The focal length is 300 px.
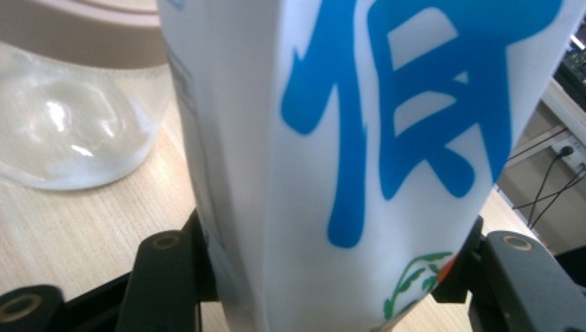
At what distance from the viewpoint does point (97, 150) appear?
5.38 inches

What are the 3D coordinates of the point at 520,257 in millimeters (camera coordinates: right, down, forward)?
(50, 20, 66)

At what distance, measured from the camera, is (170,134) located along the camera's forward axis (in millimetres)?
179

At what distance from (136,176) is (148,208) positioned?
19mm

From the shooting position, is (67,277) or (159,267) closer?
(159,267)

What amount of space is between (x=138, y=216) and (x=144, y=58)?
84 mm

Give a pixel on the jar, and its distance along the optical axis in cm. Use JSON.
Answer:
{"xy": [71, 132], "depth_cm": 13.3}

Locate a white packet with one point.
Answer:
(360, 139)

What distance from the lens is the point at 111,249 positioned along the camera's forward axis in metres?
0.13

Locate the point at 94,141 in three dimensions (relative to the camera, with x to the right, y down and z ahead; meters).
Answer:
(-0.089, -0.011, 0.135)

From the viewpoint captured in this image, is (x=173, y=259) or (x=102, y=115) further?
(x=102, y=115)

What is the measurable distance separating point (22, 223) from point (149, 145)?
5.9 centimetres

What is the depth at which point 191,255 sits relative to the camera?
0.224 ft

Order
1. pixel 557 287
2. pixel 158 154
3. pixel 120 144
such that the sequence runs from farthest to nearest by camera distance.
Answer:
pixel 158 154 > pixel 120 144 > pixel 557 287

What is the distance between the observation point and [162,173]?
0.16 meters

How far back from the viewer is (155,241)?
7.2 cm

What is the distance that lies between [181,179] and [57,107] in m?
0.06

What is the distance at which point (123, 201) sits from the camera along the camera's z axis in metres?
0.14

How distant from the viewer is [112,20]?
0.07 metres
